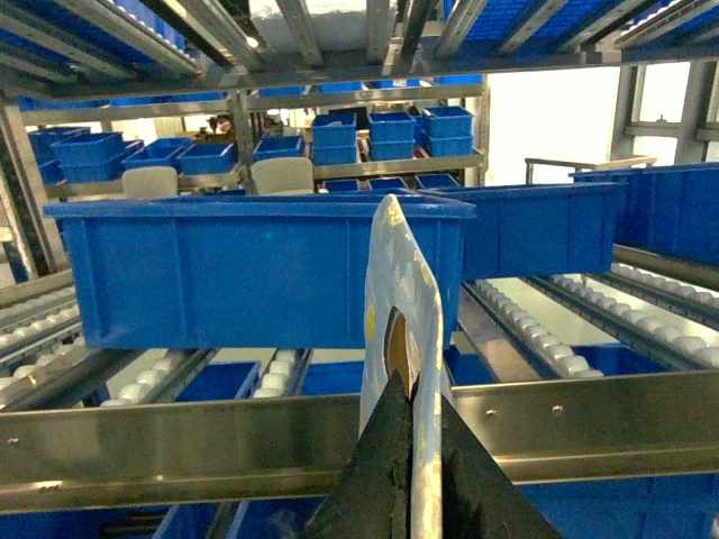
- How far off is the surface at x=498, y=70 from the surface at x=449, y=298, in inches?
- Roughly 33.8 inches in a straight line.
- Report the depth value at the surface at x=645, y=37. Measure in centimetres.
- Close to 107.3 centimetres.
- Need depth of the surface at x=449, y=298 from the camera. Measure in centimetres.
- 52.6 centimetres or so.
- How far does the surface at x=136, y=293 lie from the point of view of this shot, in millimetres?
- Close to 533 millimetres.
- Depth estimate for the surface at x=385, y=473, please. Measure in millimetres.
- Maybe 68 millimetres.
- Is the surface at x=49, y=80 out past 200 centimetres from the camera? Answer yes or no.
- No.
